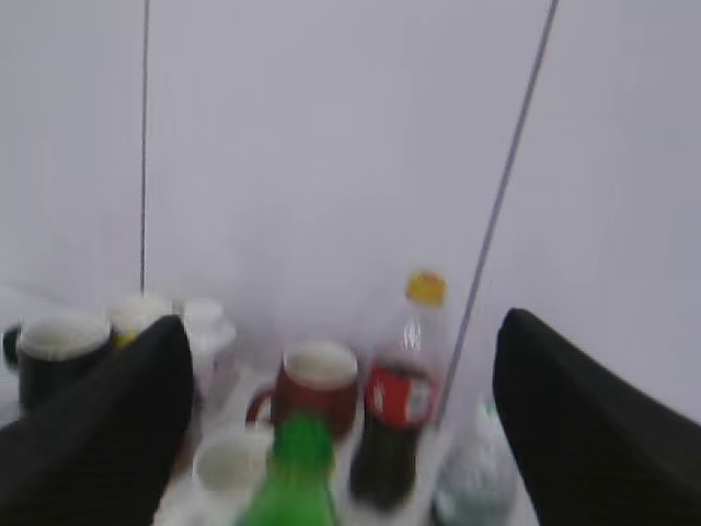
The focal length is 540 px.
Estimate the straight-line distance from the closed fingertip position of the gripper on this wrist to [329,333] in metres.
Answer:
0.491

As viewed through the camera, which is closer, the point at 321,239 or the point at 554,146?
the point at 554,146

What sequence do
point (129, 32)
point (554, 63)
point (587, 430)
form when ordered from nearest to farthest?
point (587, 430) < point (554, 63) < point (129, 32)

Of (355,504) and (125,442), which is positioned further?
(355,504)

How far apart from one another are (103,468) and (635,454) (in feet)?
0.243

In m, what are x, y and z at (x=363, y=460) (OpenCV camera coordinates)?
(0.009, 0.183, 0.453)

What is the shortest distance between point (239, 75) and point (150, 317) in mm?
277

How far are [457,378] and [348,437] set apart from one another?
12.6 centimetres

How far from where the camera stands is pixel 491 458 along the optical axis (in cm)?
36.0

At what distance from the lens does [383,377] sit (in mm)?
420

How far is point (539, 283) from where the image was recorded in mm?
493

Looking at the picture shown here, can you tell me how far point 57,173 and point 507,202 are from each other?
53.2 cm

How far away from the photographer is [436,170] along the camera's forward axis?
19.62 inches

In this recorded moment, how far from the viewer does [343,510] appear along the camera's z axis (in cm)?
46.7

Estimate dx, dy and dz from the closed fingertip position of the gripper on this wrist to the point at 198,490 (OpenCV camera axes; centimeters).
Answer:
(-11.2, 15.6, 27.7)

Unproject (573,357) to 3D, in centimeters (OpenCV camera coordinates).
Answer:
(3.9, 2.0, 9.6)

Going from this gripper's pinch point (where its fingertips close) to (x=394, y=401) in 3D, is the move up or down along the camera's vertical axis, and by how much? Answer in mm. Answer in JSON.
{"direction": "down", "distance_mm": 97}

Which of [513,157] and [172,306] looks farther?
[172,306]

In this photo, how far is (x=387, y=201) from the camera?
1.727 feet

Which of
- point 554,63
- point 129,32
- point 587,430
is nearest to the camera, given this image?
point 587,430

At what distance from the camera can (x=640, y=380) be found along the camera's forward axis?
48.7cm

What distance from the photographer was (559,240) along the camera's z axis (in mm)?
477

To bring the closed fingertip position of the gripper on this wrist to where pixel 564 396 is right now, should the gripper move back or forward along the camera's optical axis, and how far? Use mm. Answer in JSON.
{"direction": "back", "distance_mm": 32}

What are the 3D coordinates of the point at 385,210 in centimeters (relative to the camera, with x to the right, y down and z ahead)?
(3.2, -3.2, 53.1)

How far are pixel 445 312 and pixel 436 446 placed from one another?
5.88 inches

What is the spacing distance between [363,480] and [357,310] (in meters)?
0.177

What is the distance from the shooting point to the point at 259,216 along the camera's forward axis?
58.7 centimetres
